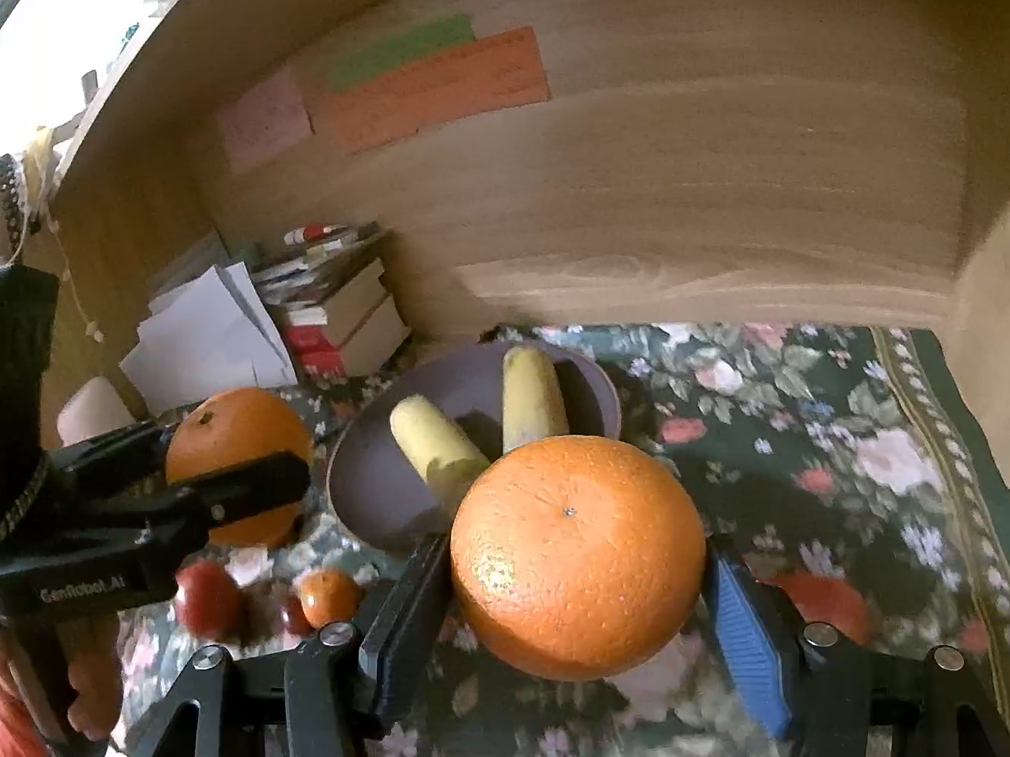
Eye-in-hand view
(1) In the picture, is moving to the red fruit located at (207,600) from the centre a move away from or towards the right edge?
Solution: away from
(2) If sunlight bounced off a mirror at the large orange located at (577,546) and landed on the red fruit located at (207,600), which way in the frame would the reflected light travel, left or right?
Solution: left
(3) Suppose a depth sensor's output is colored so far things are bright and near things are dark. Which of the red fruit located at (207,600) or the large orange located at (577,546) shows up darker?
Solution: the large orange
